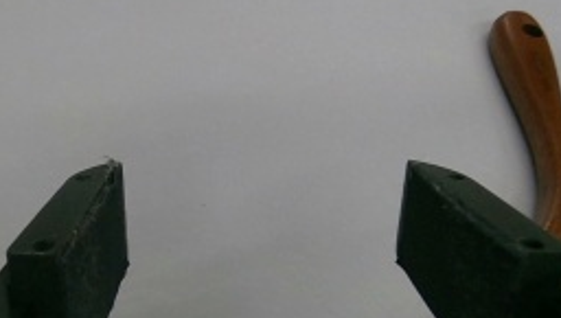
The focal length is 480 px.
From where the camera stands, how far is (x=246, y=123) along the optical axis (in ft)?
0.62

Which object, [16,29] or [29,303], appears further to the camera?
[16,29]

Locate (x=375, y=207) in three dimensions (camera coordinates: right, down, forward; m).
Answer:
(0.033, 0.017, 0.176)

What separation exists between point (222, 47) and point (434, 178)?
14.1cm

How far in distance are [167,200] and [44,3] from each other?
0.12m

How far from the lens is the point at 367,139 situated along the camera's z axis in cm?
19.5

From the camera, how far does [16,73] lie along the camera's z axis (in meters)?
0.18

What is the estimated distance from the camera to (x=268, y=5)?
237mm

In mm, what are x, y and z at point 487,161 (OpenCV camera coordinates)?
(80, 1, 199)

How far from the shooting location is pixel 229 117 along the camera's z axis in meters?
0.19

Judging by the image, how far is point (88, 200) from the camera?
0.265 feet

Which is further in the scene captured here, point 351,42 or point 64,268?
point 351,42

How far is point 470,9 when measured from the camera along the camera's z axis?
0.856ft

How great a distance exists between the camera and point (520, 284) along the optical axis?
7.3cm

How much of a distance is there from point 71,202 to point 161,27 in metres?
0.15

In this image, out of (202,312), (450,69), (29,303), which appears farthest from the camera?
(450,69)

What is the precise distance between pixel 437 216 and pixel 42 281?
0.07 meters

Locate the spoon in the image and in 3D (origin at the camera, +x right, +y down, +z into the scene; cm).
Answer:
(555,169), at (9.8, 0.4, 18.6)
